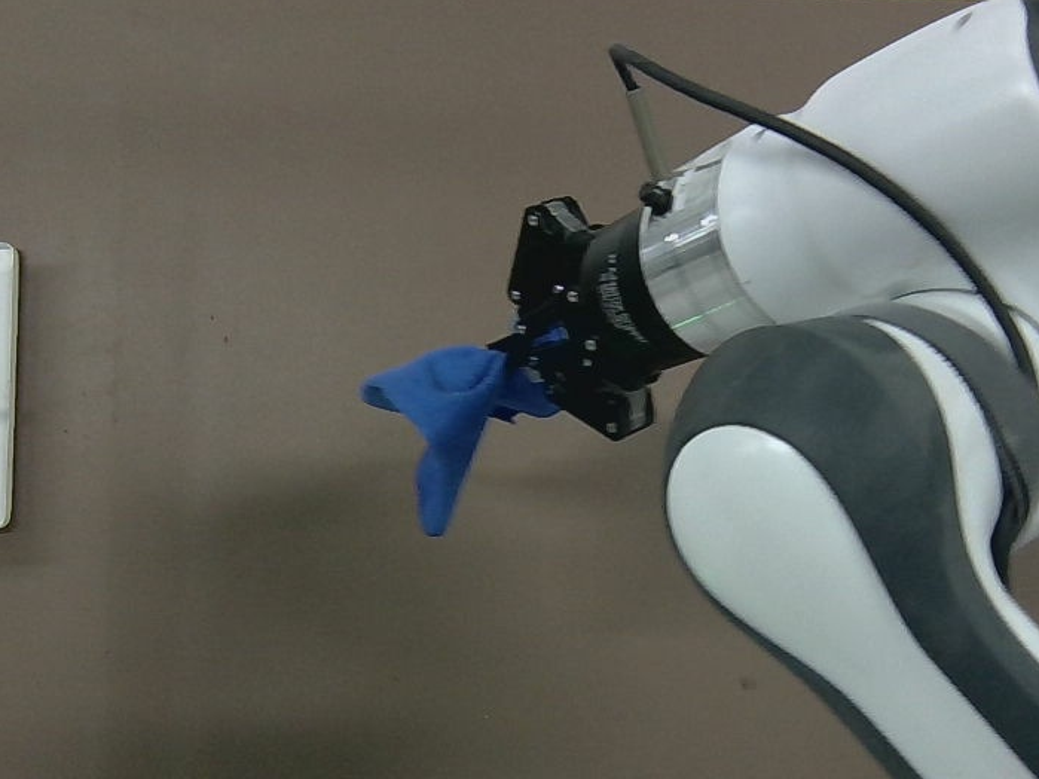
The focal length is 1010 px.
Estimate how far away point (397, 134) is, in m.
0.879
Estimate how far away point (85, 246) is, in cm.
86.0
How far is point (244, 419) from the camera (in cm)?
85.1
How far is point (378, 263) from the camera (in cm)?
87.3
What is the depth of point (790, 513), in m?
0.277
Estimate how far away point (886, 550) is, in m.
0.270
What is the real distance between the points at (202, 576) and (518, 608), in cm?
26.4
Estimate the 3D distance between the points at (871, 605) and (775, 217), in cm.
15.3
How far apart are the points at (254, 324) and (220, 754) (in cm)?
35.8
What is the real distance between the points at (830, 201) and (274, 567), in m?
0.632
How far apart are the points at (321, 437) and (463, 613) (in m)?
0.189
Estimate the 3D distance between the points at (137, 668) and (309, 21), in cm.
57.1
